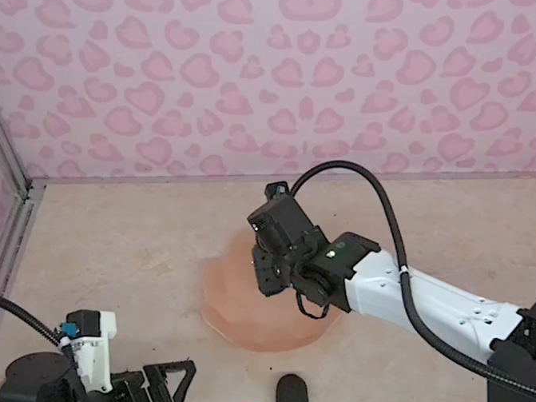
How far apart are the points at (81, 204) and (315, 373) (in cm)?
59.0
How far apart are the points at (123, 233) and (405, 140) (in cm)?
58.8
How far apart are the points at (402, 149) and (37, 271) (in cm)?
74.7
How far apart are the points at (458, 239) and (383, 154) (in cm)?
23.1
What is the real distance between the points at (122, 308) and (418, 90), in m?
0.668
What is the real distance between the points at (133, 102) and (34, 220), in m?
0.311
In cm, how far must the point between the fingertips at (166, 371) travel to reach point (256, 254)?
19.9
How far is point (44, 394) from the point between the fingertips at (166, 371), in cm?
21.6
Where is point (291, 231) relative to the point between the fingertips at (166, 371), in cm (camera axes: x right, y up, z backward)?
15.4, 17.3, 3.4
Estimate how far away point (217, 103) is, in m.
1.131
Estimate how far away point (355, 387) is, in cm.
94.1
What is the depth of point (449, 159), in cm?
124.4
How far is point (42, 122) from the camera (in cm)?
116.3
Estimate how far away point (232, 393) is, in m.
0.934
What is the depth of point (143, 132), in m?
1.176
